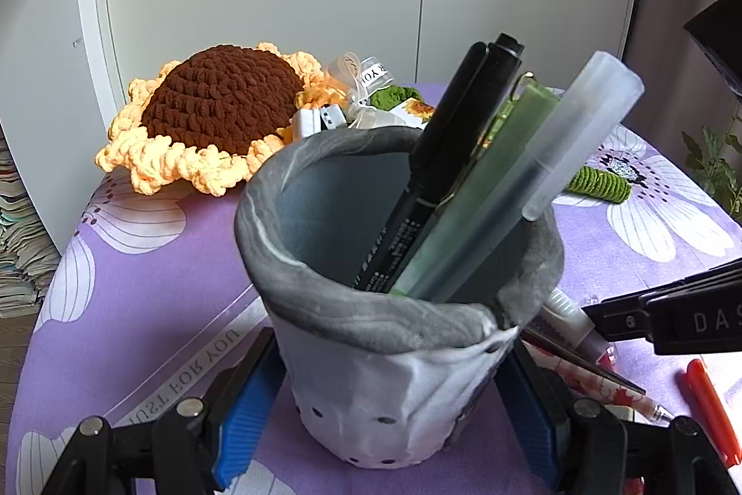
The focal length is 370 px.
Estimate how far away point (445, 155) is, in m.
0.08
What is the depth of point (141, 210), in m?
0.23
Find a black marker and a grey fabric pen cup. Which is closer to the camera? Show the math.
Black marker: at (456, 127), depth ≈ 8.2 cm
Grey fabric pen cup: at (386, 371), depth ≈ 6.1 cm
Compare the depths: 6.1 < 8.2
Answer: grey fabric pen cup
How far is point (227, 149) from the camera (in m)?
0.22
